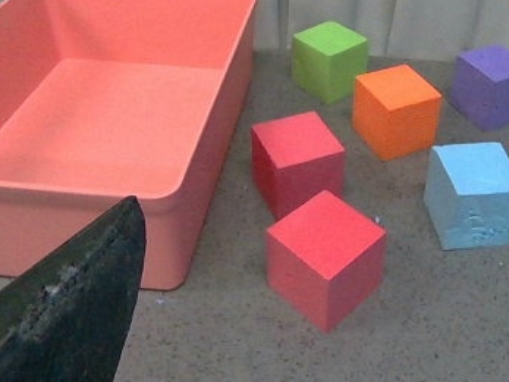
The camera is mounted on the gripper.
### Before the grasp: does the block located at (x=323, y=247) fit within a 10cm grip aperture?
yep

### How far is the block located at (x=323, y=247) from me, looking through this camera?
In camera coordinates, the block located at (x=323, y=247) has a depth of 38.8cm.

